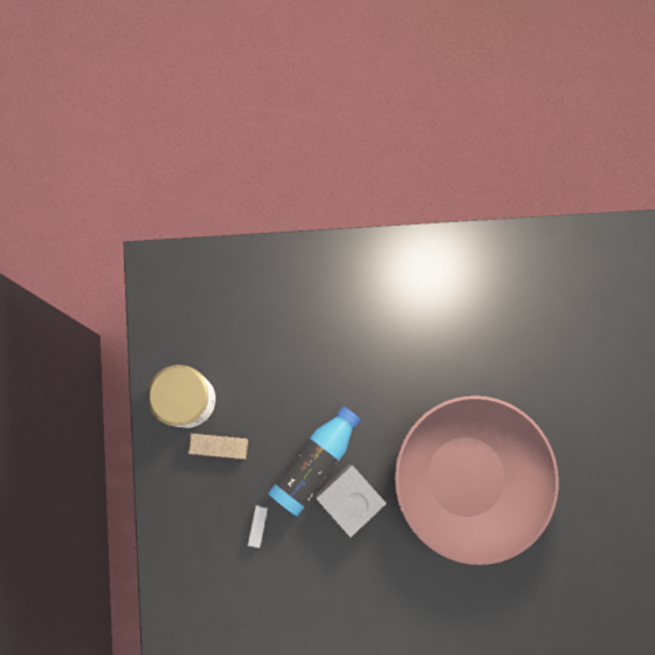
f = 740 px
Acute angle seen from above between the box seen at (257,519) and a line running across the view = 79°
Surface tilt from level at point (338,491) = 0°
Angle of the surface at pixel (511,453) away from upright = 60°
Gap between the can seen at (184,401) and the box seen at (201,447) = 1 centimeter
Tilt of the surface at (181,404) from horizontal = 0°
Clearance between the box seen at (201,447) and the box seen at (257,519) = 6 centimeters
